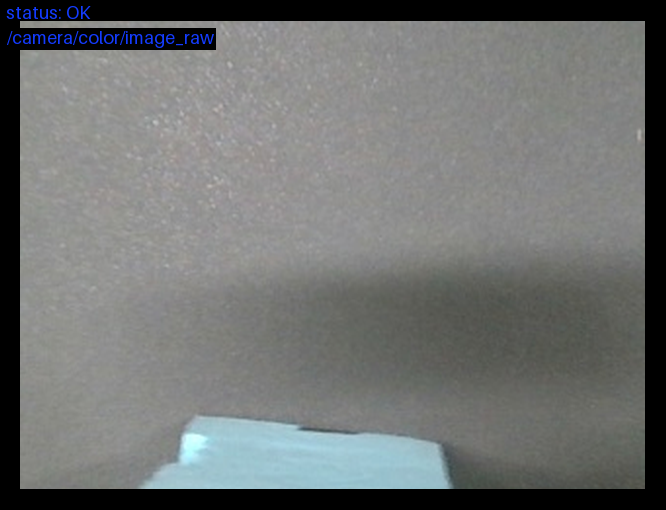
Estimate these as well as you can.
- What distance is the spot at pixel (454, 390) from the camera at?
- 6.8 in
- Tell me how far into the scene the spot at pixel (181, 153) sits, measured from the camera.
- 6.9 in
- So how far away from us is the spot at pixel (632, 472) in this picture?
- 6.8 in
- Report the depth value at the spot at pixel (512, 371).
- 6.8 in
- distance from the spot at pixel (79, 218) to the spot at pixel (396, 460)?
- 3.5 in
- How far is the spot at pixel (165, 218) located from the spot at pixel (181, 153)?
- 0.6 in
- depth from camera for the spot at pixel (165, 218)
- 6.9 in
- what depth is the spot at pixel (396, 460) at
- 6.1 in
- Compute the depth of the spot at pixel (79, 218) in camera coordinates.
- 6.9 in
